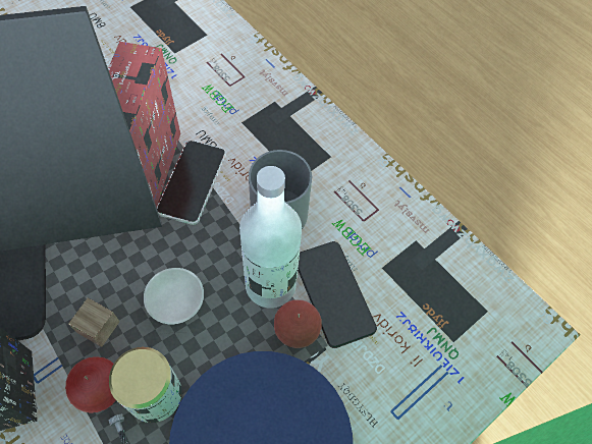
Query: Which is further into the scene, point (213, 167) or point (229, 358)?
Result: Point (213, 167).
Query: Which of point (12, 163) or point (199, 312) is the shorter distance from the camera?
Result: Point (12, 163).
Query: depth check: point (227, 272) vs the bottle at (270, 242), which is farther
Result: Point (227, 272).
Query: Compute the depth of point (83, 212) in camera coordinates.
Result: 28.7 inches.
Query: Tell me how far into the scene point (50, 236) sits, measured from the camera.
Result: 30.2 inches.
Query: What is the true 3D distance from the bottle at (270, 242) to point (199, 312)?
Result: 9.1 inches.
